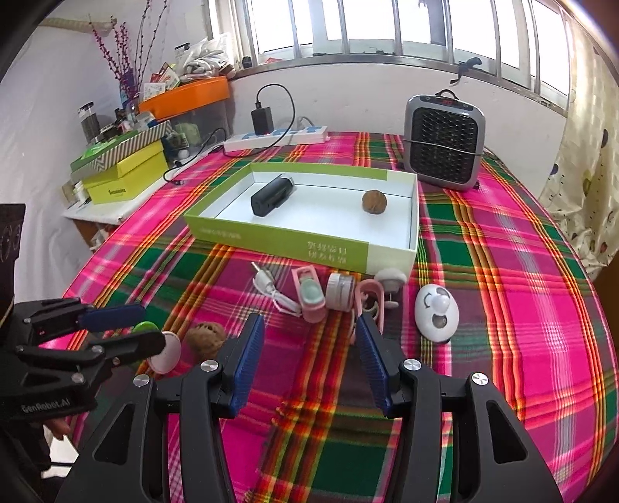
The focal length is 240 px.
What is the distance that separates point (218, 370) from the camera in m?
0.073

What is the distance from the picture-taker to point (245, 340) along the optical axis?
93mm

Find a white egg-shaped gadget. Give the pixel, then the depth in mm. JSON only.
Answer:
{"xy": [436, 311], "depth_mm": 143}

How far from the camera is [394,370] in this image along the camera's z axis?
7.3cm

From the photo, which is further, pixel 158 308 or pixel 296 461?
pixel 158 308

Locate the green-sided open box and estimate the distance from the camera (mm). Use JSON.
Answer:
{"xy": [279, 238], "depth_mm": 207}

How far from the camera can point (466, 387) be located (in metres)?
0.062

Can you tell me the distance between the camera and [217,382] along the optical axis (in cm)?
7.2

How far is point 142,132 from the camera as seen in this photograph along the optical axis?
0.391 m

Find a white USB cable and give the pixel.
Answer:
(270, 290)

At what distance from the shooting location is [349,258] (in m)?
0.191

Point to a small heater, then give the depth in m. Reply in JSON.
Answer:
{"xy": [444, 142], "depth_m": 0.252}

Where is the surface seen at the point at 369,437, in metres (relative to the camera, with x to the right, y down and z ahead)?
(0.036, 0.104, 0.107)

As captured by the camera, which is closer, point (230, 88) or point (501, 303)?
point (501, 303)

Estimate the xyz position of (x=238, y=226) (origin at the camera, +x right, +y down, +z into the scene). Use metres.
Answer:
(-0.065, -0.031, 0.215)

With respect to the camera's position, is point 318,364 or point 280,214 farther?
point 280,214

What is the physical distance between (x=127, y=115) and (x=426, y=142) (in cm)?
95.4

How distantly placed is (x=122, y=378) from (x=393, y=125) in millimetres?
720

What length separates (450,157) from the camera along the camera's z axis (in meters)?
0.258

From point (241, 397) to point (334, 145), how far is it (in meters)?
0.494

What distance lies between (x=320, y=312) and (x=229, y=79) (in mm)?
769
